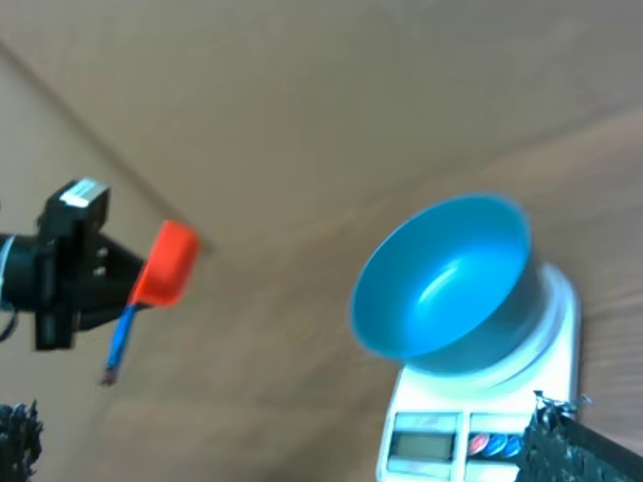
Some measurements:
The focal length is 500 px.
Camera distance of the surface at (409, 414)?
Options: 32.6 inches | 9.4 inches | 17.5 inches | 60.7 inches
Answer:
17.5 inches
Identify whichever of the surface at (121, 41) and the surface at (416, 414) lies farther from the camera.
Options: the surface at (416, 414) | the surface at (121, 41)
Answer:
the surface at (121, 41)
Could you check which is nearer to the camera, the surface at (134, 375) or the surface at (549, 171)?
Options: the surface at (134, 375) | the surface at (549, 171)
Answer:
the surface at (549, 171)
